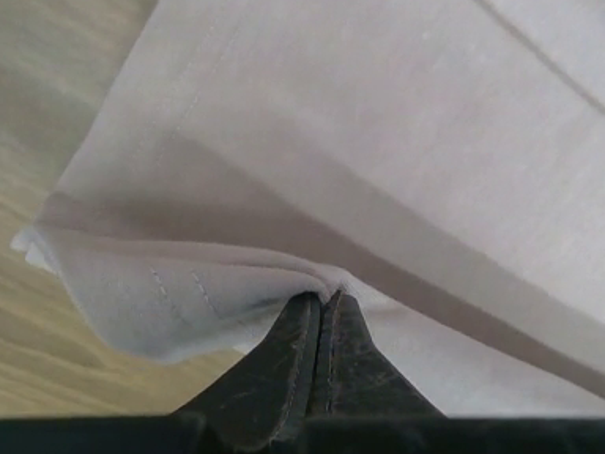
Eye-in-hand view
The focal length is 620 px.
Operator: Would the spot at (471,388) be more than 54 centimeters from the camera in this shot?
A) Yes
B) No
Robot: B
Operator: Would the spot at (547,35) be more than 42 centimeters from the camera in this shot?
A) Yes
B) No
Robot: B
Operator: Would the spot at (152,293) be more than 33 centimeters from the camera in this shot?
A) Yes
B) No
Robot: B
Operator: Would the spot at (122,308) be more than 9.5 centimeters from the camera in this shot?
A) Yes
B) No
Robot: A
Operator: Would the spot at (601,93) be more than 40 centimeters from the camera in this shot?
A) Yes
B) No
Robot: B
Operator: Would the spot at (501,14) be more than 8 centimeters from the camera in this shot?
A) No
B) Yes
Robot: B
